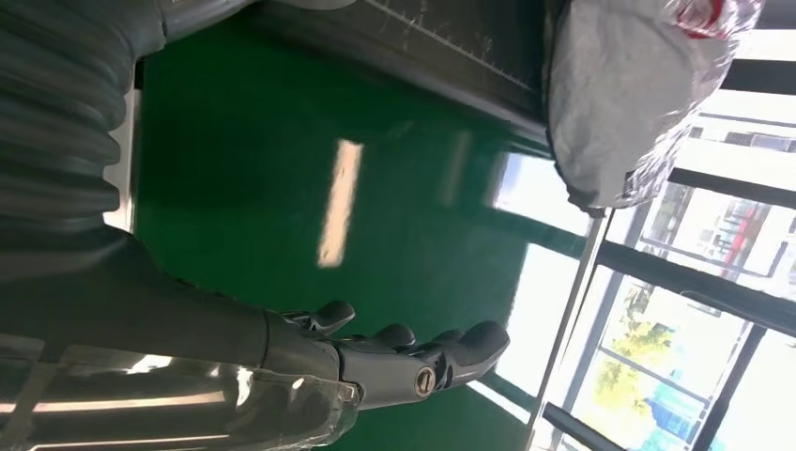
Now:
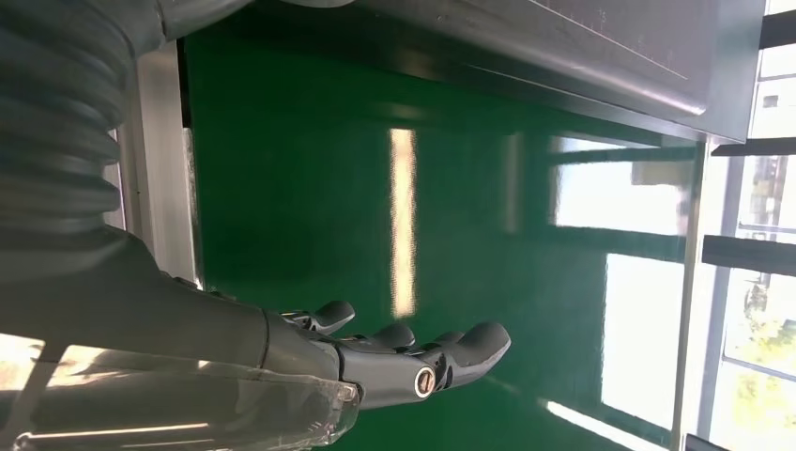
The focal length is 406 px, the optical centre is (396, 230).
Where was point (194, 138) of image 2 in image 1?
[143, 100]
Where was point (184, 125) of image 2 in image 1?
[134, 86]
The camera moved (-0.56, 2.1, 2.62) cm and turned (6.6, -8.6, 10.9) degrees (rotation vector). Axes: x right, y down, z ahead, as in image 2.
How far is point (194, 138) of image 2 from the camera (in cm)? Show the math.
Same point in image 1: (143, 100)
Lens distortion: small
Corrected for the turn = (143, 100) rotated by (-6.6, 8.6, -10.9) degrees = (212, 197)
Shift in y = 197 - 138 = 59 px
Pixels from centre = 197 - 230 = -33 px
Depth = (focal length * move down - pixels from centre * move ahead) / shift = (406 * 2.1 - (-33) * 2.62) / 59 = (852.6 - (-86.46)) / 59 = 939.06 / 59 = 15.9 cm
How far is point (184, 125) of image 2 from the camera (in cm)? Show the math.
Same point in image 1: (134, 86)
Lens distortion: small
Corrected for the turn = (134, 86) rotated by (-6.6, 8.6, -10.9) degrees = (203, 187)
Shift in y = 187 - 125 = 62 px
Pixels from centre = 187 - 230 = -43 px
Depth = (focal length * move down - pixels from centre * move ahead) / shift = (406 * 2.1 - (-43) * 2.62) / 62 = (852.6 - (-112.66)) / 62 = 965.26 / 62 = 15.6 cm
